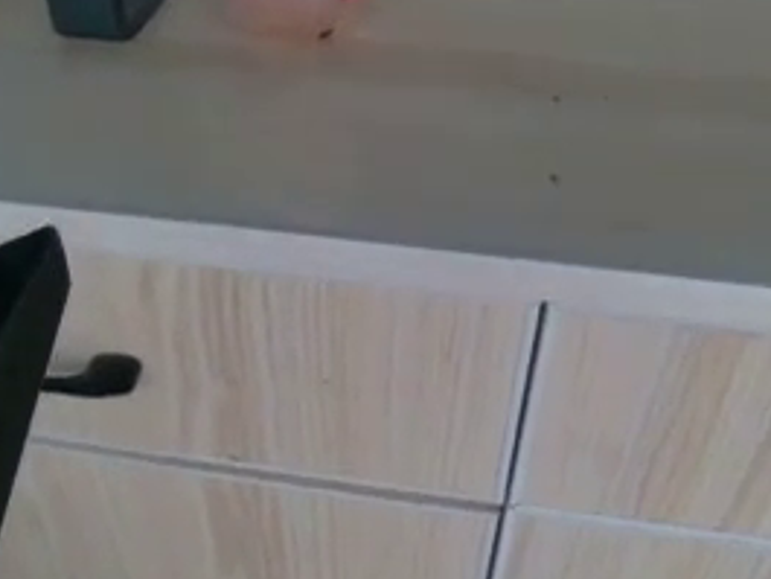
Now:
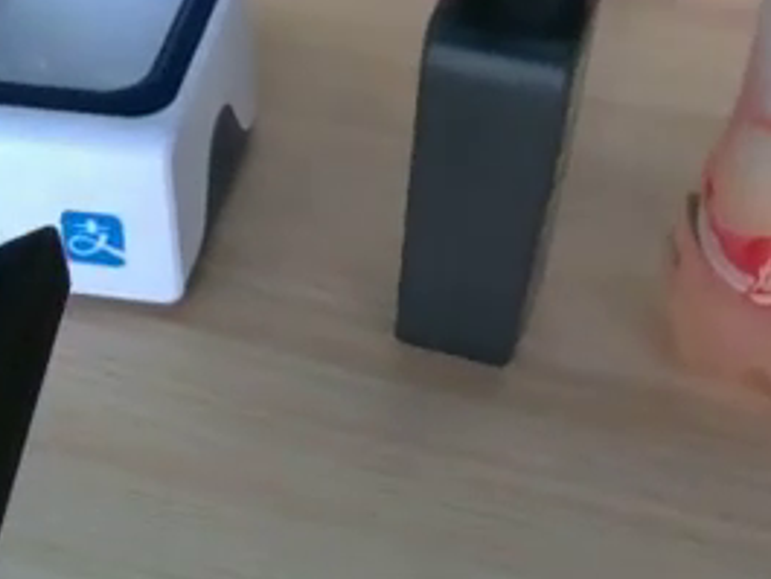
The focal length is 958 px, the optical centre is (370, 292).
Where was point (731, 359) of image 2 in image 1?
[262, 20]
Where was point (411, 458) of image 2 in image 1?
[65, 97]
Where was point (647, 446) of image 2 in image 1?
[216, 80]
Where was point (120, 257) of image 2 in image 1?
out of view
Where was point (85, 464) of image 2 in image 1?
out of view
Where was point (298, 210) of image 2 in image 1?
out of view
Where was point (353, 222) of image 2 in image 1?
out of view
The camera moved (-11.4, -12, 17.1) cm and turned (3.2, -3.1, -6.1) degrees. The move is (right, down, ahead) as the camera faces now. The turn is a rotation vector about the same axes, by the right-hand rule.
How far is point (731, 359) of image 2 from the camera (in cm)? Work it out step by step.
Same point in image 1: (262, 20)
Lens distortion: small
Corrected for the turn = (262, 20) rotated by (-3.2, 3.1, 6.1) degrees = (341, 71)
Shift in x = 341 - 731 = -390 px
Pixels from centre = 341 - 370 = -29 px
Depth = (focal length * move right - pixels from centre * move ahead) / shift = (958 * (-11.4) - (-29) * 17.1) / (-390) = (-10921.2 - (-495.9)) / (-390) = -10425.3 / (-390) = 26.7 cm
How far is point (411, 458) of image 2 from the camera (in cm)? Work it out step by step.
Same point in image 1: (65, 97)
Lens distortion: small
Corrected for the turn = (65, 97) rotated by (-3.2, 3.1, 6.1) degrees = (143, 127)
Shift in y = 127 - 458 = -331 px
Pixels from centre = 127 - 292 = -165 px
Depth = (focal length * move down - pixels from centre * move ahead) / shift = (958 * (-12) - (-165) * 17.1) / (-331) = (-11496 - (-2821.5)) / (-331) = -8674.5 / (-331) = 26.2 cm
